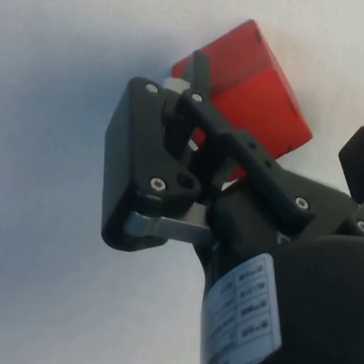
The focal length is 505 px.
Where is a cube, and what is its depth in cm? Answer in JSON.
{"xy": [258, 98], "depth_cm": 22.5}
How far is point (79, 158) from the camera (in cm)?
30.0
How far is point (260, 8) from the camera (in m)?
0.25
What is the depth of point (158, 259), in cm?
36.6
